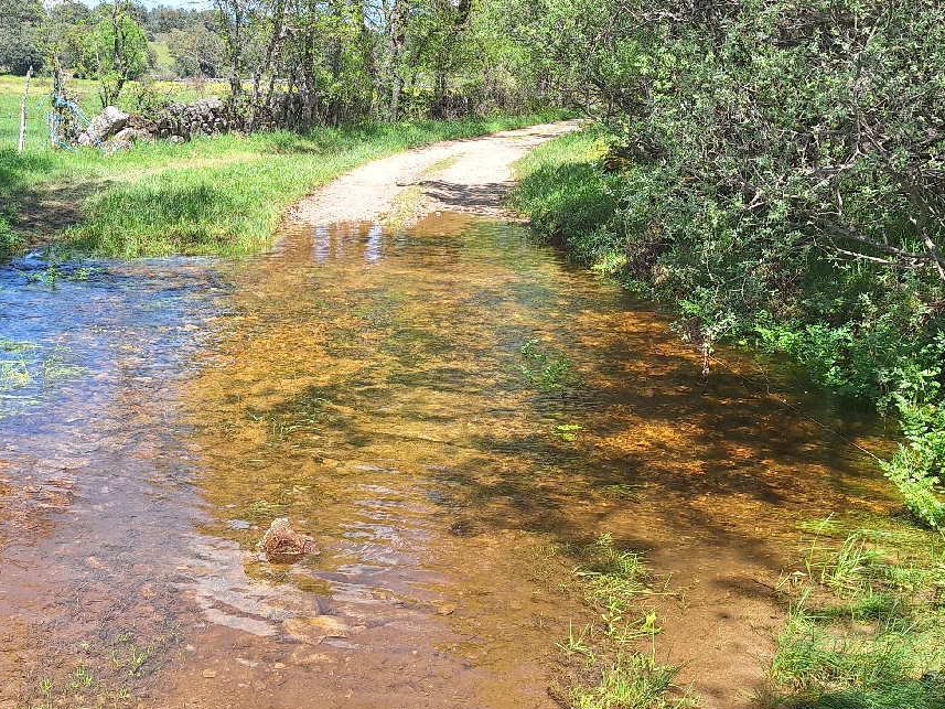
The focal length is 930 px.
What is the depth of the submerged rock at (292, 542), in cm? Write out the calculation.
Endpoints: (261, 544), (317, 544)
Actual size ≈ 31.8 cm
Size in pixels = 317 - 261 = 56 px
Depth = focal length × actual size / size in pixels = 930 × 31.8 / 56 = 528.1 cm
